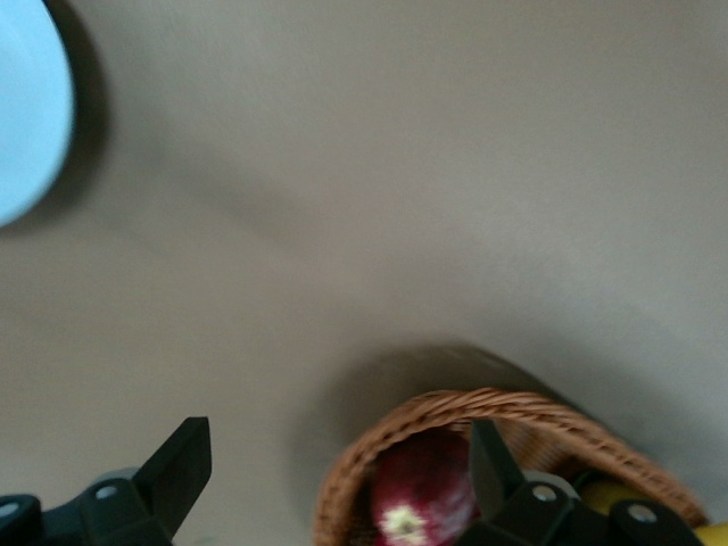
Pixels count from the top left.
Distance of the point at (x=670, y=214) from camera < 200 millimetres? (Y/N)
N

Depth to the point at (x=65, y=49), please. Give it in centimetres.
approx. 29.1 centimetres

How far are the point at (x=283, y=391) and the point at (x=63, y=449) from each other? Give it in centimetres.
approx. 20.0 centimetres

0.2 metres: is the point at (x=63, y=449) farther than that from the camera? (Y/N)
Y

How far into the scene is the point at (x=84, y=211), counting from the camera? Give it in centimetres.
approx. 32.0 centimetres

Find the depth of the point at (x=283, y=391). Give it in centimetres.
approx. 36.4 centimetres

